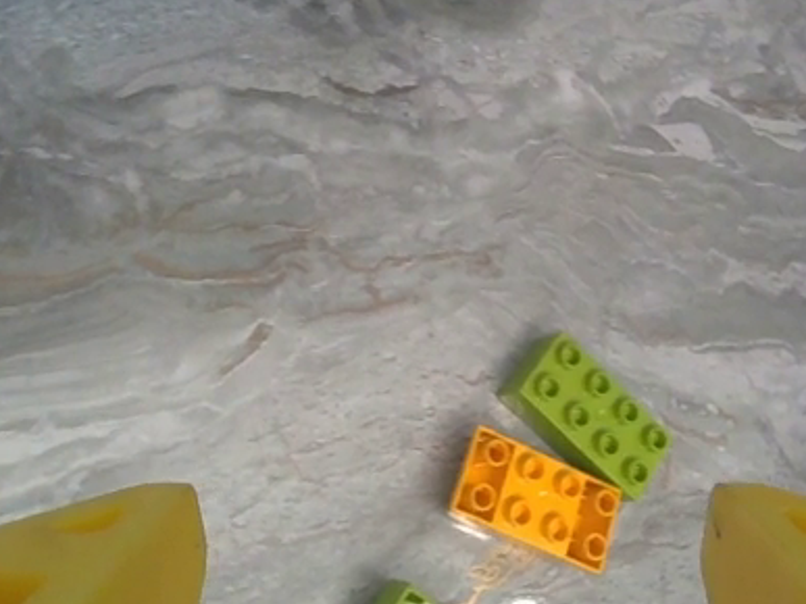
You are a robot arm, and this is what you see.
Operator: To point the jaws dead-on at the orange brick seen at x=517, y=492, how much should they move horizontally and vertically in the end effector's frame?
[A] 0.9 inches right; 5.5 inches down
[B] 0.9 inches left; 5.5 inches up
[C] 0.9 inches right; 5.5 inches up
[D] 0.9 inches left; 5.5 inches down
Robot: A
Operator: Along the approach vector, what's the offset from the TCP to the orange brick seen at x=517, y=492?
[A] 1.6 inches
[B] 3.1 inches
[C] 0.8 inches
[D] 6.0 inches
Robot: D
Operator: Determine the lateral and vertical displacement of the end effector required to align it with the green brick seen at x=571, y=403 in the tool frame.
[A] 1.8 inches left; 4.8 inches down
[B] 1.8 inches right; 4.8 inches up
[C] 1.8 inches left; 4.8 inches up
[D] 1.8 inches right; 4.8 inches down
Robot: D
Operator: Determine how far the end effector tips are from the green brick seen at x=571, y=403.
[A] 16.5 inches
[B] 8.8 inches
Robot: B
